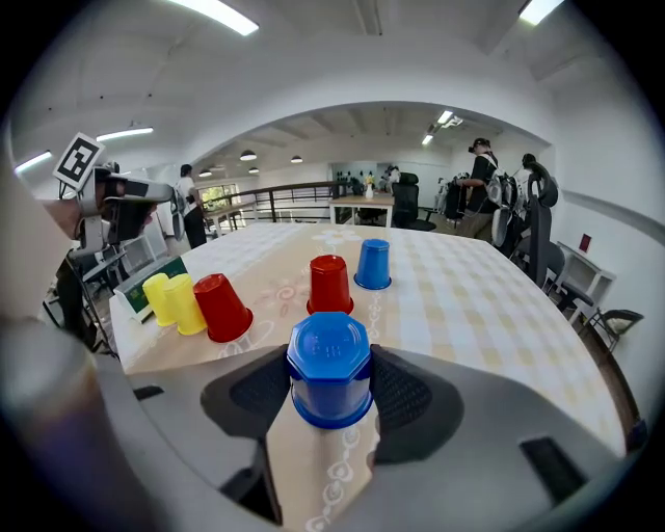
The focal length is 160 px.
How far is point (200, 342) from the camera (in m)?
0.172
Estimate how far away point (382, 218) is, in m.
2.897
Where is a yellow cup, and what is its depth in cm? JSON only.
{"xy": [190, 325], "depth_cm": 17.9}
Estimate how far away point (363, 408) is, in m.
0.089
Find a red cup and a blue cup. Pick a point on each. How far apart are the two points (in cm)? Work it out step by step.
Red cup: pixel (224, 313), depth ≈ 17.0 cm
Blue cup: pixel (372, 275), depth ≈ 26.7 cm
Difference across the image ≈ 20.8 cm
Depth difference = 26.7 - 17.0 = 9.7 cm
Distance = √(difference across the image² + depth difference²) = √(20.8² + 9.7²) = 23.0 cm
